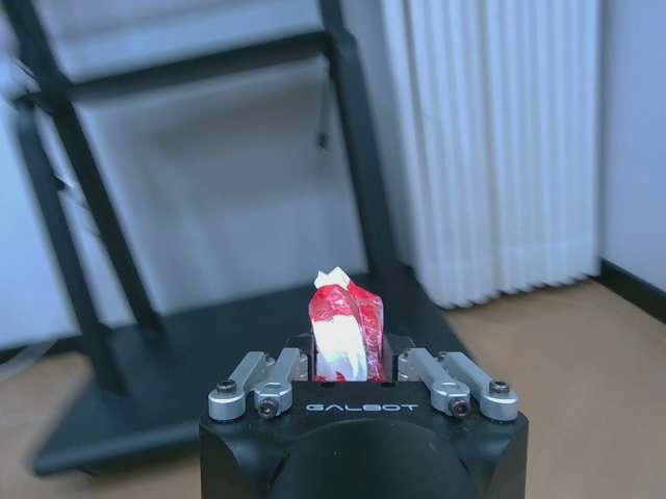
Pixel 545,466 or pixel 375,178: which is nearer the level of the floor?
Pixel 545,466.
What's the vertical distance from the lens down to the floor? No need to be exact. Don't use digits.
Fifty-one centimetres.
